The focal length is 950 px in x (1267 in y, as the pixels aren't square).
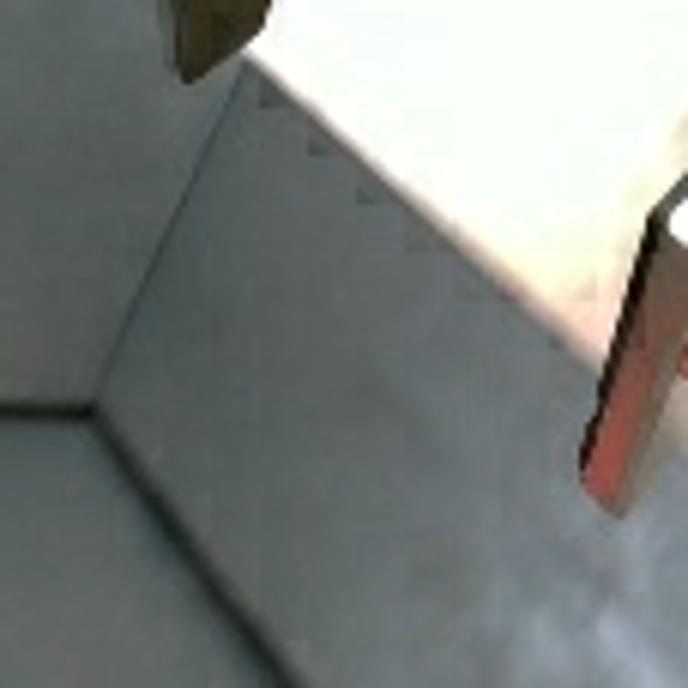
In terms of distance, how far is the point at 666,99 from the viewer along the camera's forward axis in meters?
0.56

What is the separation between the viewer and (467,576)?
436 mm

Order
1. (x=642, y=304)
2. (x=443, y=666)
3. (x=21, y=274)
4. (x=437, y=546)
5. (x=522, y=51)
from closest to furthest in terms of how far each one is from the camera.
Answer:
(x=642, y=304), (x=443, y=666), (x=437, y=546), (x=21, y=274), (x=522, y=51)

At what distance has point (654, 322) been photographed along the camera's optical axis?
106 mm

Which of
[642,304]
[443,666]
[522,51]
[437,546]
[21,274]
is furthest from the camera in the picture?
[522,51]

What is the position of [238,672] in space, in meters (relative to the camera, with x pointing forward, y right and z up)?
(0.419, -0.047, -0.111)

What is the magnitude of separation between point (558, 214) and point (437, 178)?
0.285 ft

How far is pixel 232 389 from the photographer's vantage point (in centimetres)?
50.0

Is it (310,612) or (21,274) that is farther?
(21,274)

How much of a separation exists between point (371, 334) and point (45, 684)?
0.23m

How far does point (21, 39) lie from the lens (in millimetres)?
492

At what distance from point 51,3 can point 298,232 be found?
162 mm

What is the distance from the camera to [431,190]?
2.094 ft

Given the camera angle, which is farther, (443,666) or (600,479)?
(443,666)

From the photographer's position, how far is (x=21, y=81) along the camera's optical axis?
0.49 meters

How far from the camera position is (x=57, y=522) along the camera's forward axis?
42.9cm

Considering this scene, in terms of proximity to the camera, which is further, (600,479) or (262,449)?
(262,449)

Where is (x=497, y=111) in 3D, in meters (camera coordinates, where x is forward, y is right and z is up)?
(0.622, 0.100, 0.113)

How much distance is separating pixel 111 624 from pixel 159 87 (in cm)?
26.7

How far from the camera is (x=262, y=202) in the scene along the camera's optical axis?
562 millimetres

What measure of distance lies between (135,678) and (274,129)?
0.30m

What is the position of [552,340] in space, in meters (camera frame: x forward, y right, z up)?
(0.499, 0.109, 0.001)

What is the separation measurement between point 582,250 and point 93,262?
0.29 meters
